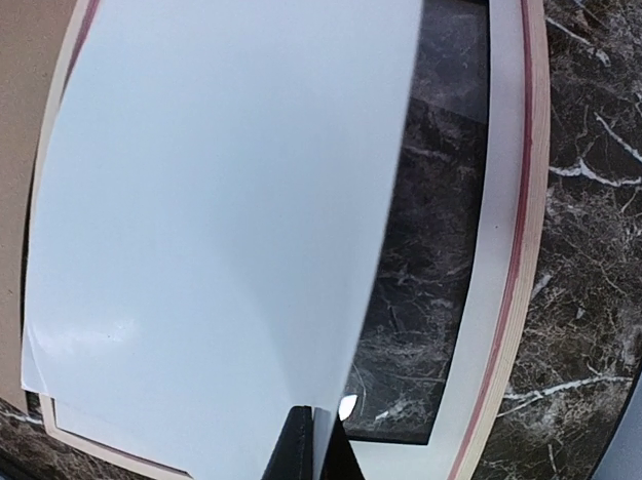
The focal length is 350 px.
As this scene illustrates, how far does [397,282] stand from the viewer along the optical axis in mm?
204

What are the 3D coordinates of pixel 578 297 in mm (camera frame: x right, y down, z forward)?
(186, 41, 205)

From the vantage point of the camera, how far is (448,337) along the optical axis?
0.207 metres

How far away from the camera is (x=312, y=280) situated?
0.187 m

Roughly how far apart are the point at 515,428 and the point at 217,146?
285 millimetres

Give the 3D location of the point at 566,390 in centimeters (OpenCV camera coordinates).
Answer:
(19.1, 11.6, 21.0)

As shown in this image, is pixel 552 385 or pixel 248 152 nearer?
pixel 248 152

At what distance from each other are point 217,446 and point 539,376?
0.750ft

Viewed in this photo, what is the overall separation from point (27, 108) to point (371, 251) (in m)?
0.283

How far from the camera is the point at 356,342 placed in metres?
0.206

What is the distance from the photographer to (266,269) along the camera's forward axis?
7.37 inches

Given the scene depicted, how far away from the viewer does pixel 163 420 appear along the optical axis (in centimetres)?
19.5

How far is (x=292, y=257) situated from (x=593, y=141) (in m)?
0.229

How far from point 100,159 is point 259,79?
114 millimetres

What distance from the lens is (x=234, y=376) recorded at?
0.619ft

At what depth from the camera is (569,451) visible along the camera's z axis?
0.214m

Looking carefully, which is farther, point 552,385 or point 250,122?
point 552,385

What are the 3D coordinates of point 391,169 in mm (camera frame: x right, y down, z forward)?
(41, -41, 199)

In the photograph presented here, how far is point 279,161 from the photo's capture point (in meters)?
0.187

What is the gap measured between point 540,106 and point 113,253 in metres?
0.283
